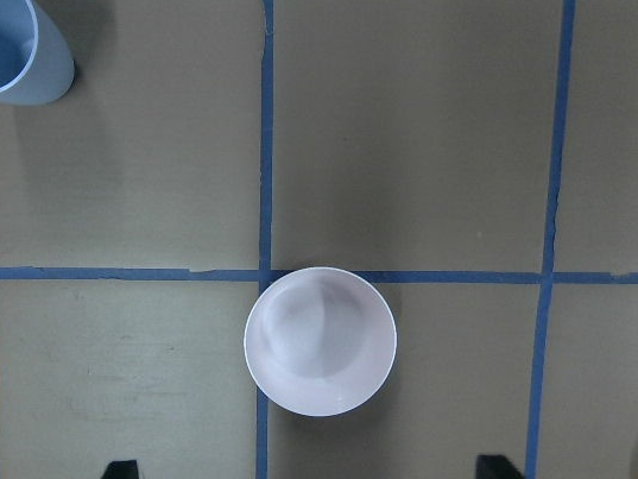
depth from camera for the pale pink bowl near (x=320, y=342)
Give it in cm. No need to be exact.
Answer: ~47 cm
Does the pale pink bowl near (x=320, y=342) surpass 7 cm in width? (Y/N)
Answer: Y
